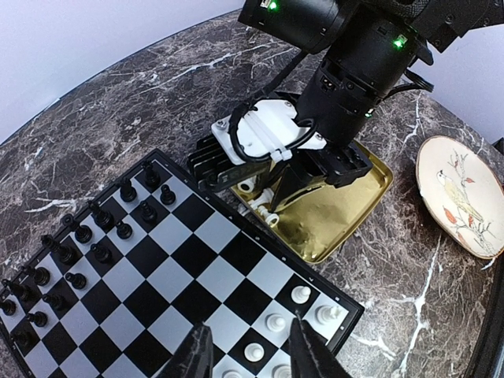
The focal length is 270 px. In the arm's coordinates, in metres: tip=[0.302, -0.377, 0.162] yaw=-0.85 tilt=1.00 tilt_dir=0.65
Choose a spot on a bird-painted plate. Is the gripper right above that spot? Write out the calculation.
Bird-painted plate: pixel (461, 190)
Spot straight below the gripper: (236, 341)
Offset right in the picture ≈ 0.326 m
Offset up in the picture ≈ 0.159 m
Picture right, in the arm's axes = (cos(yaw), sin(yaw)) = (cos(-0.85), sin(-0.85)) = (0.660, -0.751)
Picture up, in the arm's axes = (-sin(yaw), cos(yaw)) = (0.751, 0.660)
Move = offset right × picture right + offset up × picture up = 0.326 × (0.660, -0.751) + 0.159 × (0.751, 0.660) = (0.335, -0.140) m
New position = tip + move = (0.302, -0.377) + (0.335, -0.140) = (0.637, -0.517) m
Distance to move = √(0.335² + (-0.140)²) = 0.363 m
Lined up (within 0.02 m)? 0.363 ≥ 0.02, so no
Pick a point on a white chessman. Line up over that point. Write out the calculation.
White chessman: pixel (327, 314)
Spot straight below the gripper: (236, 341)
Offset right in the picture ≈ 0.078 m
Offset up in the picture ≈ 0.019 m
Picture right, in the arm's axes = (cos(yaw), sin(yaw)) = (cos(-0.85), sin(-0.85)) = (0.660, -0.751)
Picture up, in the arm's axes = (-sin(yaw), cos(yaw)) = (0.751, 0.660)
Move = offset right × picture right + offset up × picture up = 0.078 × (0.660, -0.751) + 0.019 × (0.751, 0.660) = (0.066, -0.046) m
New position = tip + move = (0.302, -0.377) + (0.066, -0.046) = (0.368, -0.423) m
Distance to move = √(0.066² + (-0.046)²) = 0.080 m
Lined up before moving (within 0.02 m)? 0.080 ≥ 0.02, so no
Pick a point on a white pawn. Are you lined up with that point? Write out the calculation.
White pawn: pixel (300, 294)
Spot straight below the gripper: (236, 341)
Offset right in the picture ≈ 0.055 m
Offset up in the picture ≈ 0.038 m
Picture right, in the arm's axes = (cos(yaw), sin(yaw)) = (cos(-0.85), sin(-0.85)) = (0.660, -0.751)
Picture up, in the arm's axes = (-sin(yaw), cos(yaw)) = (0.751, 0.660)
Move = offset right × picture right + offset up × picture up = 0.055 × (0.660, -0.751) + 0.038 × (0.751, 0.660) = (0.065, -0.016) m
New position = tip + move = (0.302, -0.377) + (0.065, -0.016) = (0.367, -0.393) m
Distance to move = √(0.065² + (-0.016)²) = 0.067 m
Lined up (within 0.02 m)? 0.067 ≥ 0.02, so no
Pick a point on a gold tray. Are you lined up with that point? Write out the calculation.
Gold tray: pixel (313, 226)
Spot straight below the gripper: (236, 341)
Offset right in the picture ≈ 0.083 m
Offset up in the picture ≈ 0.115 m
Picture right, in the arm's axes = (cos(yaw), sin(yaw)) = (cos(-0.85), sin(-0.85)) = (0.660, -0.751)
Picture up, in the arm's axes = (-sin(yaw), cos(yaw)) = (0.751, 0.660)
Move = offset right × picture right + offset up × picture up = 0.083 × (0.660, -0.751) + 0.115 × (0.751, 0.660) = (0.141, 0.014) m
New position = tip + move = (0.302, -0.377) + (0.141, 0.014) = (0.443, -0.363) m
Distance to move = √(0.141² + 0.014²) = 0.142 m
Lined up (within 0.02 m)? 0.142 ≥ 0.02, so no
